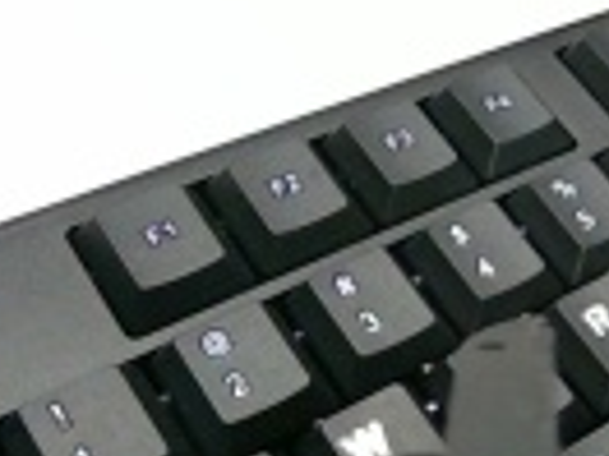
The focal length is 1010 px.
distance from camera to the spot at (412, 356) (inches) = 5
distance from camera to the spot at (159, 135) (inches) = 7
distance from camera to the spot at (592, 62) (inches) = 7
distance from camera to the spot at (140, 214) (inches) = 6
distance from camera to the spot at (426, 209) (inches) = 6
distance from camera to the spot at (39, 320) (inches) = 5
